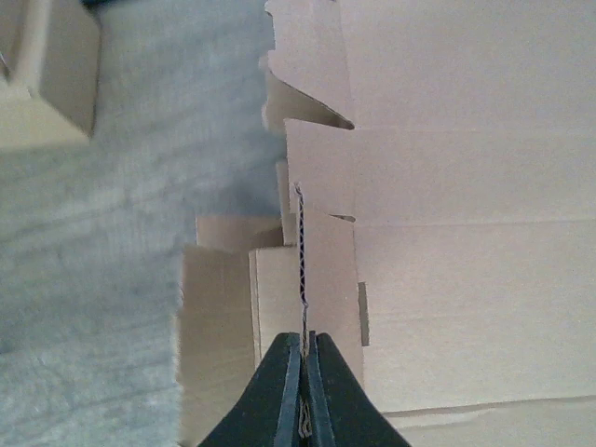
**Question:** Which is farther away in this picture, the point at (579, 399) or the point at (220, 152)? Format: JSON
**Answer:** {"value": "point at (220, 152)"}

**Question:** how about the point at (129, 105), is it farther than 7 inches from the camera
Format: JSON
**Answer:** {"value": true}

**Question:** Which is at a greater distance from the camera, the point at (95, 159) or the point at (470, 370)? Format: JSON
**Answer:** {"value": "point at (95, 159)"}

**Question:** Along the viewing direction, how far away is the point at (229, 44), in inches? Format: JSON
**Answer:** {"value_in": 10.6}

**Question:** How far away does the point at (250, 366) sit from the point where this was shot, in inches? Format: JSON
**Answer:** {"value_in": 7.3}

